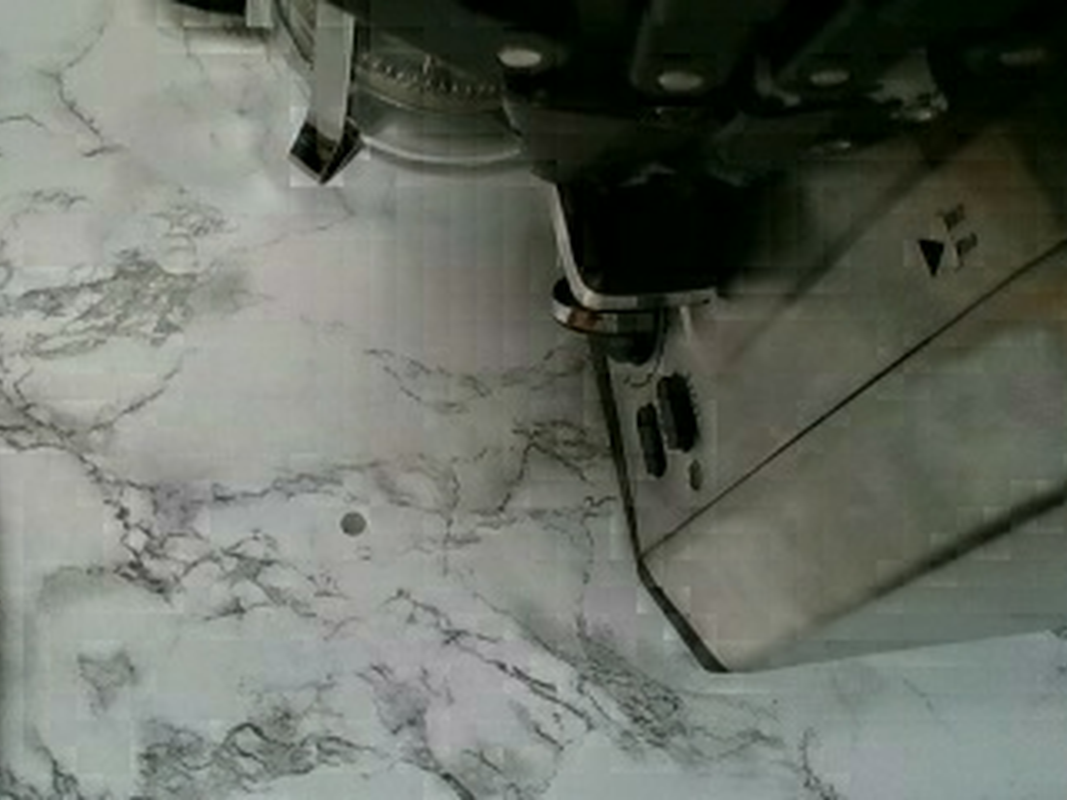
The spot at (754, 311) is 98 mm above the work surface.
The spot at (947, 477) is 122 mm above the work surface.
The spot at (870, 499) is 106 mm above the work surface.
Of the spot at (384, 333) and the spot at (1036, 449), the spot at (384, 333) is lower.
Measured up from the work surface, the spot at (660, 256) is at 90 mm.
